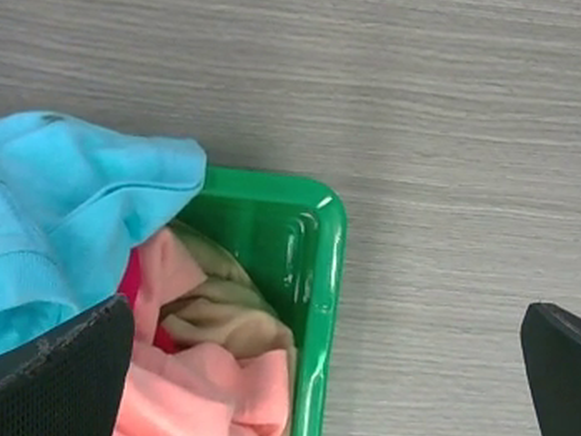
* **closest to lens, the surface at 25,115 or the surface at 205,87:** the surface at 25,115
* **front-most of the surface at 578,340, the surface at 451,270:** the surface at 578,340
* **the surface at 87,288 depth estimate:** 22.4 cm
